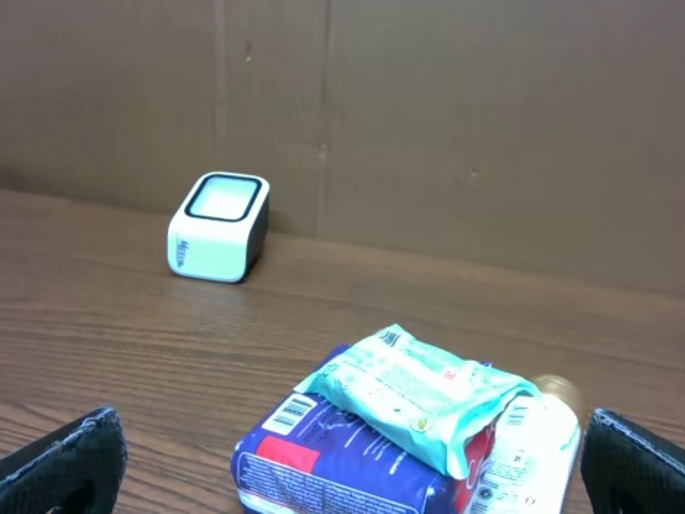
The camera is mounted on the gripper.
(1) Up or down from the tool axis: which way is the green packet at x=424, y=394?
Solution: down
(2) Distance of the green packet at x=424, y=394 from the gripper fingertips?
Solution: 167 mm
